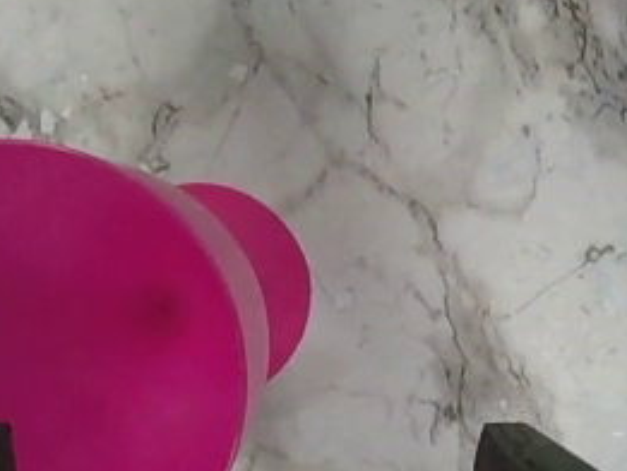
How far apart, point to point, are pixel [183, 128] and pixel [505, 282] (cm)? 11.9 centimeters
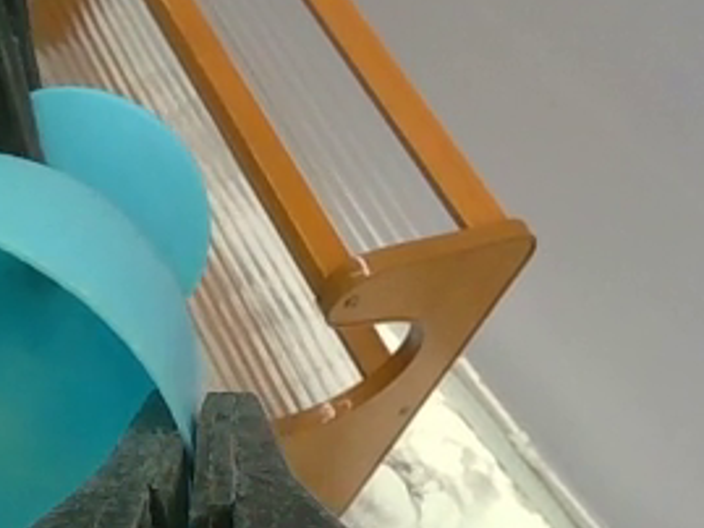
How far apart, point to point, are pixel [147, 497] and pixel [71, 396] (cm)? 9.2 centimeters
